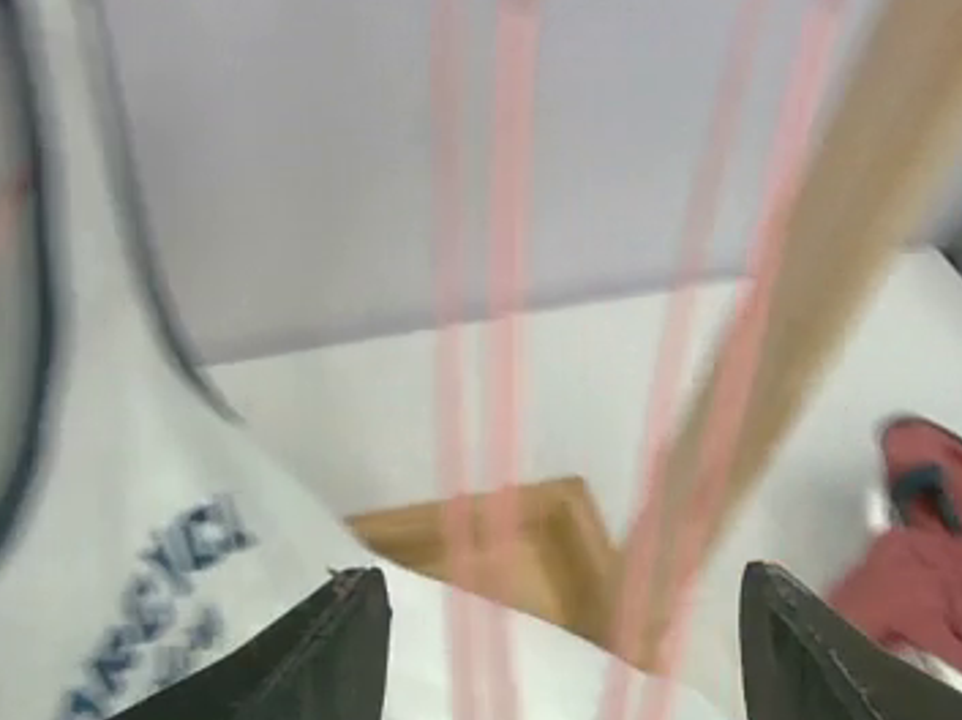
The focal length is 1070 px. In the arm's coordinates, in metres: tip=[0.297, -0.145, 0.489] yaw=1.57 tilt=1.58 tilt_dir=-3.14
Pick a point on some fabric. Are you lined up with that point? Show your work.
Fabric: pixel (107, 538)
Going straight down, the gripper lands: below the picture
Offset right in the picture ≈ -0.125 m
Offset up in the picture ≈ 0.141 m
Picture right, in the arm's axes = (cos(yaw), sin(yaw)) = (cos(1.57), sin(1.57)) = (0.001, 1.000)
Picture up, in the arm's axes = (-sin(yaw), cos(yaw)) = (-1.000, 0.001)
Move = offset right × picture right + offset up × picture up = -0.125 × (0.001, 1.000) + 0.141 × (-1.000, 0.001) = (-0.141, -0.125) m
New position = tip + move = (0.297, -0.145) + (-0.141, -0.125) = (0.156, -0.270) m
Length of the move = √((-0.141)² + (-0.125)²) = 0.188 m
Lined up (within 0.02 m)? 0.188 ≥ 0.02, so no
